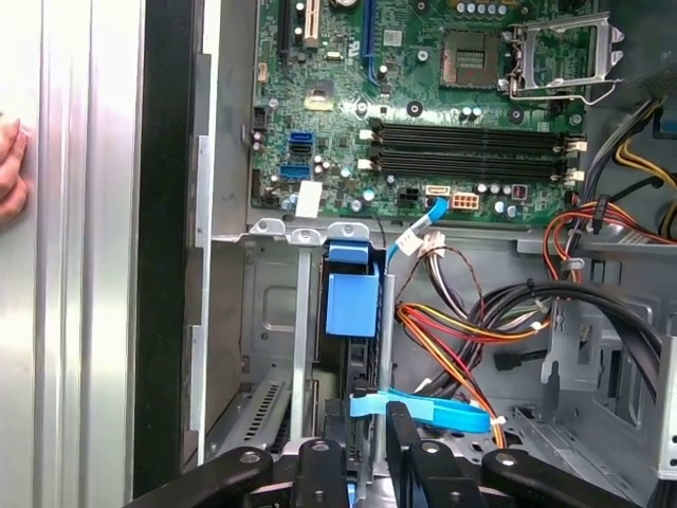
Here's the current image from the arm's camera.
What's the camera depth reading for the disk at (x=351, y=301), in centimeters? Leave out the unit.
17.7

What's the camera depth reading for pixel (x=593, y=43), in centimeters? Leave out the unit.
28.8

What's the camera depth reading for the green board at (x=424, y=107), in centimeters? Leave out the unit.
30.9

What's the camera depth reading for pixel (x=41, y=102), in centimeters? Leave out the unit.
33.3

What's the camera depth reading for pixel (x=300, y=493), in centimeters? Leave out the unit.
9.2

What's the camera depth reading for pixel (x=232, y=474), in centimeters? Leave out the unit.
10.1

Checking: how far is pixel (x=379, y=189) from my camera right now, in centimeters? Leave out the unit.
31.2

